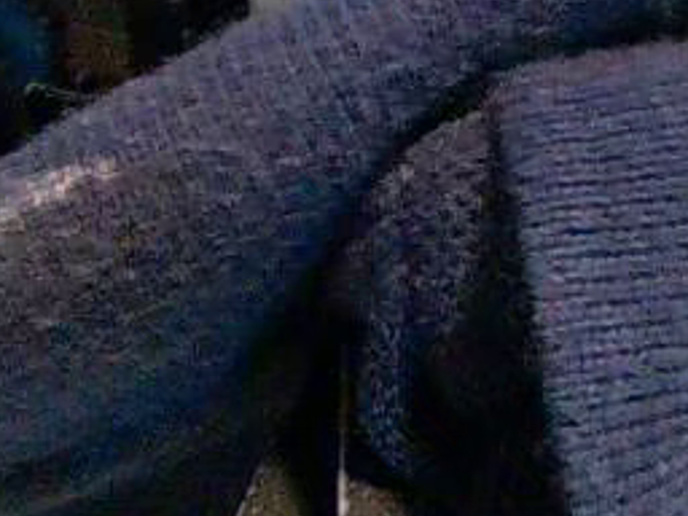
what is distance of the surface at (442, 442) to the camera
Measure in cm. About 7.0 centimetres from the camera.
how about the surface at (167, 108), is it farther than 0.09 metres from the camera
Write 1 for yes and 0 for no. 0
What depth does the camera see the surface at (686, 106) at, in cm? Maybe 6.0 centimetres.
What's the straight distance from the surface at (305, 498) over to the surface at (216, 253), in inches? Roughly 0.7 inches in a straight line.
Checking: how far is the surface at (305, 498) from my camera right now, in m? 0.071 metres.
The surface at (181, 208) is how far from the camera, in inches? It's 2.6 inches away.
